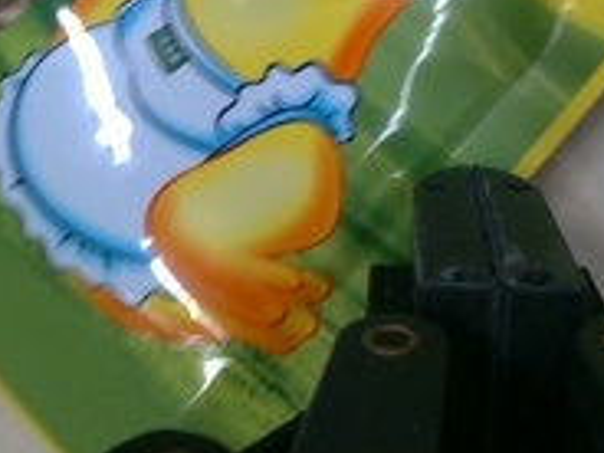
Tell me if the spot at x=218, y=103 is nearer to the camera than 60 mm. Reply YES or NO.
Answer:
NO
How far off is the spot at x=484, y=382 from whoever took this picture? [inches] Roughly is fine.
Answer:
3
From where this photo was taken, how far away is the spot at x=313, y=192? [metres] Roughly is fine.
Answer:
0.11
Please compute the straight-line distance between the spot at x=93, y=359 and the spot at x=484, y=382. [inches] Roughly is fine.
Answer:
3
